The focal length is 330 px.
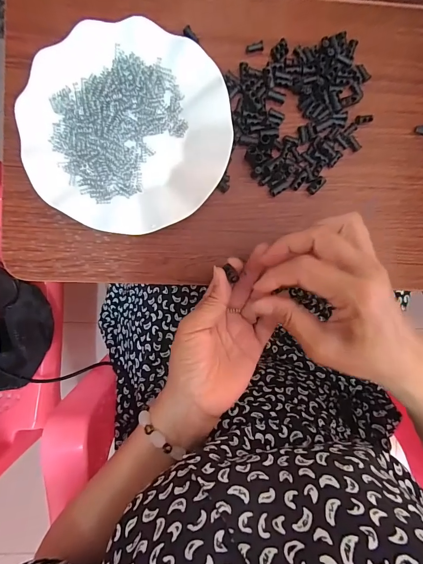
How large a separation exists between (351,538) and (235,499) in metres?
0.07

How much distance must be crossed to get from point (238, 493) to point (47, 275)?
25.3 centimetres

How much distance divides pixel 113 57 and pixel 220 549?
15.32 inches

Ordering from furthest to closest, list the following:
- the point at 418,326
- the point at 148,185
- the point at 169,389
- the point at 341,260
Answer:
the point at 418,326 > the point at 148,185 > the point at 169,389 > the point at 341,260

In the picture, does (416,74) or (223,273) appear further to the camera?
(416,74)

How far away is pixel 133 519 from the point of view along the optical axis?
215 mm

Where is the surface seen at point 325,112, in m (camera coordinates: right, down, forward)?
(0.113, -0.168, 0.328)

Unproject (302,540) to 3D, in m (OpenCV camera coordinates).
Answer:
(0.050, 0.143, 0.179)

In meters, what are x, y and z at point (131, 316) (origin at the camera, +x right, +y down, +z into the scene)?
(-0.118, 0.051, 0.478)

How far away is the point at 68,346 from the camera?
81.1cm

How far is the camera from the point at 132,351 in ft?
1.52

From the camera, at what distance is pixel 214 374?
0.27 meters

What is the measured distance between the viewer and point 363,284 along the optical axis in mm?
211

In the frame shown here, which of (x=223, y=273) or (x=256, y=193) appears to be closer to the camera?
(x=223, y=273)

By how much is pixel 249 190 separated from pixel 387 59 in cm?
19.6

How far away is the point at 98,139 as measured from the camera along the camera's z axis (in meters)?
0.30

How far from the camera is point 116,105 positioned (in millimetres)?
305

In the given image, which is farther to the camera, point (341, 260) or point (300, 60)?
point (300, 60)

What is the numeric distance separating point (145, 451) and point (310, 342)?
6.50 inches

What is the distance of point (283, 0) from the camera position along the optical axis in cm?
32.9

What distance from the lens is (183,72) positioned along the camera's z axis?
1.004ft

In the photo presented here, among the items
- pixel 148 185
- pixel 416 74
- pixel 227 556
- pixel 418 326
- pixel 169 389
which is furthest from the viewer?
pixel 418 326

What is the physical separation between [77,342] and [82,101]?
0.66 m
